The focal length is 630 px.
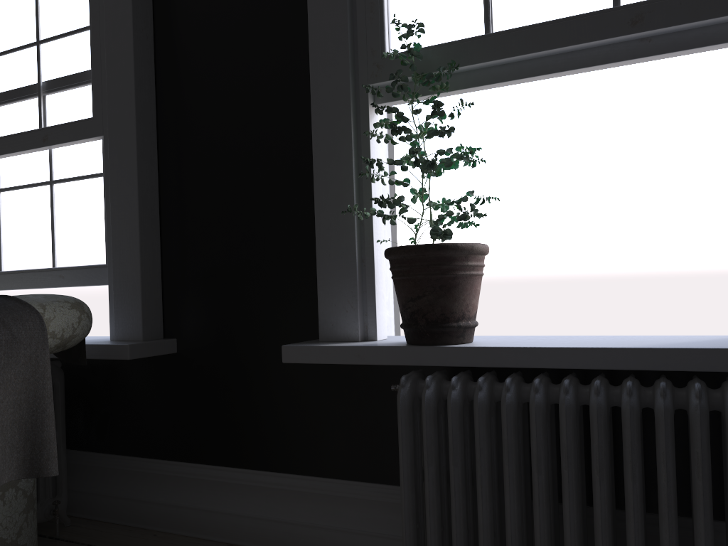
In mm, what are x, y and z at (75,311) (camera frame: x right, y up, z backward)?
(-994, -88, -2173)

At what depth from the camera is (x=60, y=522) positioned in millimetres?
3167

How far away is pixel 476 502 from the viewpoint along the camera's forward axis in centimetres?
217

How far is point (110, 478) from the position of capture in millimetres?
3157

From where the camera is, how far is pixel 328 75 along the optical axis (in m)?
2.47

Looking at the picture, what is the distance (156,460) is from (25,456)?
1.18 m

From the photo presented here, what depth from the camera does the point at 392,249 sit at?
7.11 feet

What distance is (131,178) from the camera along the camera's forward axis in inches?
115

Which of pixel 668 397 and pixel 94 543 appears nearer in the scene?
pixel 668 397

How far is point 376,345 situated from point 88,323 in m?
1.04

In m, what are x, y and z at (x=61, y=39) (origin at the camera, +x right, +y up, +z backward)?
(-1.53, 1.25, -3.20)

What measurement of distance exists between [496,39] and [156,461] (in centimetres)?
241

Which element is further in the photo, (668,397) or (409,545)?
(409,545)

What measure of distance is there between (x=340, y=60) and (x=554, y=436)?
159cm

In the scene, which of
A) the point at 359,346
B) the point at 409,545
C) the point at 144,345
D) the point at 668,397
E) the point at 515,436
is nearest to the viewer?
the point at 668,397

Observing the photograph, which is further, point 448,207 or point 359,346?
point 448,207

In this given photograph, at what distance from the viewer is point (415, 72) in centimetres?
220

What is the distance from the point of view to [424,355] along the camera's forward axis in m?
2.14

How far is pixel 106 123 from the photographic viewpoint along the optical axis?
3.03 meters

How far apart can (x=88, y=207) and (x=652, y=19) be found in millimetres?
2643

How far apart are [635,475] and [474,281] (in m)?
0.77

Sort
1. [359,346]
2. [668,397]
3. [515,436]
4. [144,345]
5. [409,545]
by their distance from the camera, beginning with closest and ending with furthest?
[668,397]
[515,436]
[409,545]
[359,346]
[144,345]

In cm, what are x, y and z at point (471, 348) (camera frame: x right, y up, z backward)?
(35, -21, -207)
